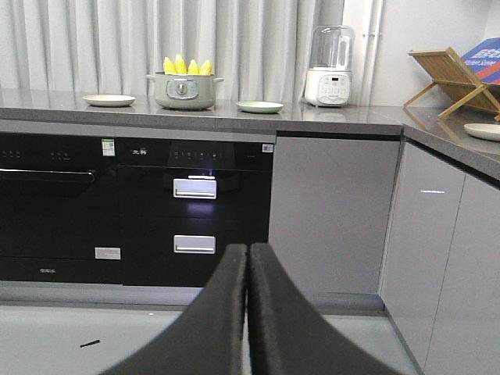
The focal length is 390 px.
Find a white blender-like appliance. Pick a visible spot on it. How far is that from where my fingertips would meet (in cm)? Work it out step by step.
Where the fingertips would meet: pixel (252, 272), depth ≈ 12.0 cm
White blender-like appliance: pixel (329, 77), depth ≈ 178.1 cm
Ahead = object depth - fingertip depth = 178.1 - 12.0 = 166.1 cm
Right of the fingertips ≈ 35.4 cm
Down from the fingertips ≈ -48.0 cm
Distance = √(ahead² + right² + down²) = √(166.1² + 35.4² + (-48.0)²) = 176.5 cm
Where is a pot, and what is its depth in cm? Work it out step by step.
Location: (177, 91)
Edge pixels: (182, 108), (184, 74)
Span in pixels = √((184 - 182)² + (108 - 74)²) = 34 px
Actual span ≈ 12.8 cm
Depth = focal length × actual span / span in pixels = 390 × 12.8 / 34 = 146.8 cm
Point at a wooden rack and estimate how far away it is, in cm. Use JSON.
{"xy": [450, 73], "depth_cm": 168.2}
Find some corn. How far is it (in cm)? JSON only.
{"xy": [193, 66], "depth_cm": 163.3}
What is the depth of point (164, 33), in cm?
192.8
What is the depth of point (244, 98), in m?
2.03
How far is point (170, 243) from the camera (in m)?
1.56
